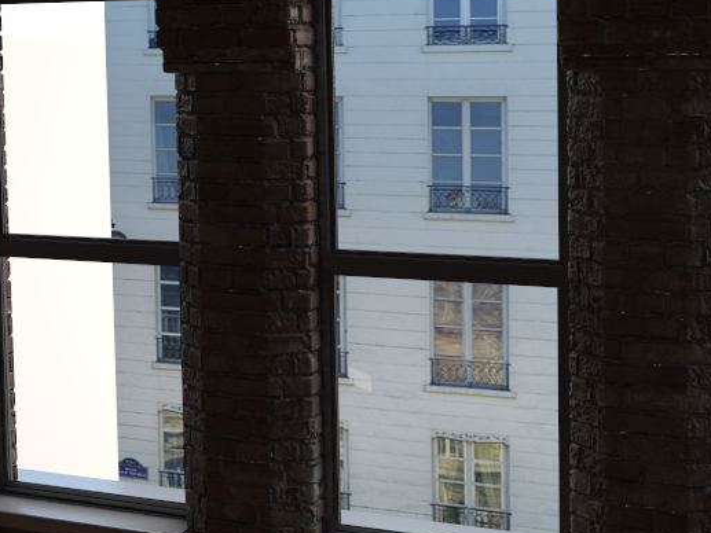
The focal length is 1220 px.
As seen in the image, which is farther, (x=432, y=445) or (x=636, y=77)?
(x=432, y=445)

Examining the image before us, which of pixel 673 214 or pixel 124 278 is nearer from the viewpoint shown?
pixel 673 214

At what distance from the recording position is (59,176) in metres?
4.87

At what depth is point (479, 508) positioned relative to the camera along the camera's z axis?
4356 millimetres

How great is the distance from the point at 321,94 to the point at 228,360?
1.01 m

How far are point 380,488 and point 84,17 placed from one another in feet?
6.89

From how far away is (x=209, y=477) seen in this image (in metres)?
4.58

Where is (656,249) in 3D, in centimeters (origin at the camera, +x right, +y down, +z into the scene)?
(94, -5, 377)

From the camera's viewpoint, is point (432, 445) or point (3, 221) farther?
point (3, 221)

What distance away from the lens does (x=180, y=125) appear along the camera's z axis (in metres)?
4.45

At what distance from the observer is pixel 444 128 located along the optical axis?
4189 mm

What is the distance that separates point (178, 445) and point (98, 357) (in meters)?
0.47

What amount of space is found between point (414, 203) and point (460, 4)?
0.72 m

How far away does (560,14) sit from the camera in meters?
3.72

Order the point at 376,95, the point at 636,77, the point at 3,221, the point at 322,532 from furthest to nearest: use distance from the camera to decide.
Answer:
the point at 3,221 > the point at 322,532 > the point at 376,95 > the point at 636,77

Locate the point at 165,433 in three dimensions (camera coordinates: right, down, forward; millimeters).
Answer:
(-722, 630, 4832)

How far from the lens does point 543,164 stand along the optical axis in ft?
13.4

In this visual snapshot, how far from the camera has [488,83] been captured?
410 cm

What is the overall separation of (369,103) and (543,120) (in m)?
0.64

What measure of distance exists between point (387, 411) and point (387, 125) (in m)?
1.02

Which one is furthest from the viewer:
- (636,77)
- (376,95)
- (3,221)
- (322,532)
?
(3,221)

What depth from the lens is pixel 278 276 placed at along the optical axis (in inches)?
171

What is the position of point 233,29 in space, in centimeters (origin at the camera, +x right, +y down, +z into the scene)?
(-42, -82, 418)
